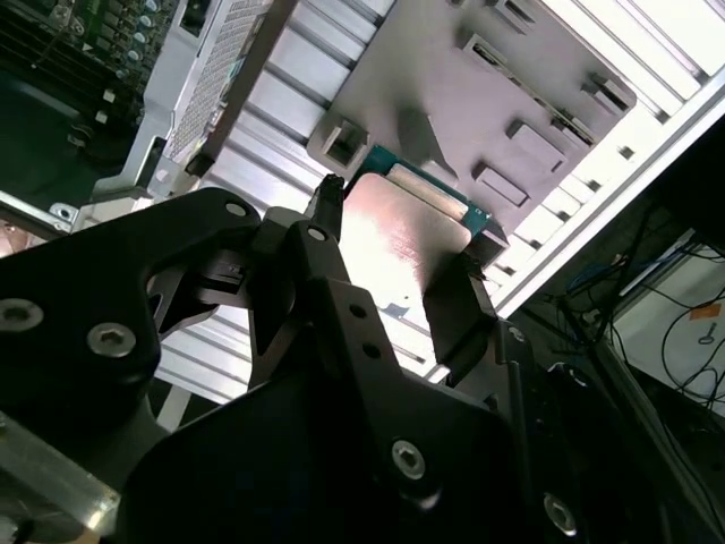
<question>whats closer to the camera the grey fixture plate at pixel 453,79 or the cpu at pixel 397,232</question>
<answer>the cpu</answer>
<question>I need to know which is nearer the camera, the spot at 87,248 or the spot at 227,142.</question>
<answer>the spot at 87,248</answer>
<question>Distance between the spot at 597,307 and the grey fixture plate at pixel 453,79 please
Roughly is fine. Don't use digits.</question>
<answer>one hundred thirty-one centimetres</answer>
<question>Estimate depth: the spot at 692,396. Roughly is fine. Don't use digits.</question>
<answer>one hundred fifty-nine centimetres</answer>
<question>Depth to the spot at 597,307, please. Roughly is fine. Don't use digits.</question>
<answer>one hundred forty-five centimetres</answer>
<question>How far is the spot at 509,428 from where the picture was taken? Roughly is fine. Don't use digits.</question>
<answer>eight centimetres</answer>
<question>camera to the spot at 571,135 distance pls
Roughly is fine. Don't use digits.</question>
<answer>thirty-eight centimetres</answer>
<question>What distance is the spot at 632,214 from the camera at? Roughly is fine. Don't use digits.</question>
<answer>one hundred thirty-four centimetres</answer>
